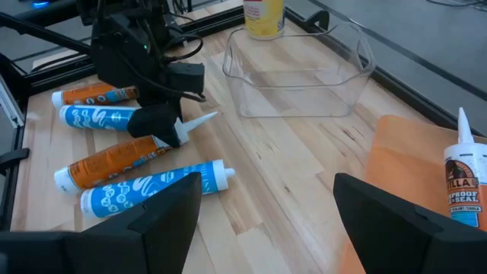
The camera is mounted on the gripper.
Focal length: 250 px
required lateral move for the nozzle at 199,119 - left
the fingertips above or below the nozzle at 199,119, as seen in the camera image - below
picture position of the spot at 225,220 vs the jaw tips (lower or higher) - lower
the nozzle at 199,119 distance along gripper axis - 371mm
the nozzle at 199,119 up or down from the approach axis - down
